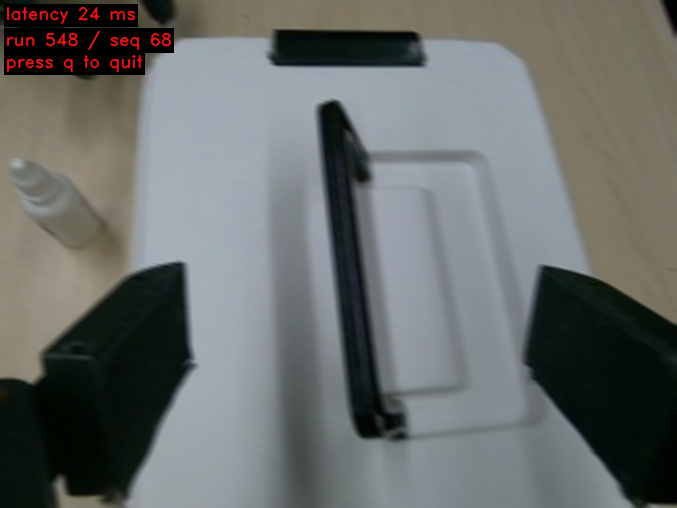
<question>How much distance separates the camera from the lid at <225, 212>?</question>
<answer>Approximately 17.4 centimeters.</answer>
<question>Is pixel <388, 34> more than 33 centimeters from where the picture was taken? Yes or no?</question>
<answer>No.</answer>
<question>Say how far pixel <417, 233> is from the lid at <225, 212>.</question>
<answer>Approximately 7.6 centimeters.</answer>
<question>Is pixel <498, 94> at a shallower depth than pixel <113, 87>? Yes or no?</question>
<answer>Yes.</answer>
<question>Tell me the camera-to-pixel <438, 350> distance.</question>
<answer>Approximately 17.0 centimeters.</answer>
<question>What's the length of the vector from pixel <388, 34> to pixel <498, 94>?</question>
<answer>Approximately 5.8 centimeters.</answer>
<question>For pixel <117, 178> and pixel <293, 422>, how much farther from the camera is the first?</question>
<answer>Approximately 16.9 centimeters.</answer>
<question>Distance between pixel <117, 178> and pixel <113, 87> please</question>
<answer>Approximately 8.0 centimeters.</answer>
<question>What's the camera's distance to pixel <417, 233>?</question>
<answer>Approximately 18.5 centimeters.</answer>
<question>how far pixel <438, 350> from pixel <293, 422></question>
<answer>Approximately 5.9 centimeters.</answer>
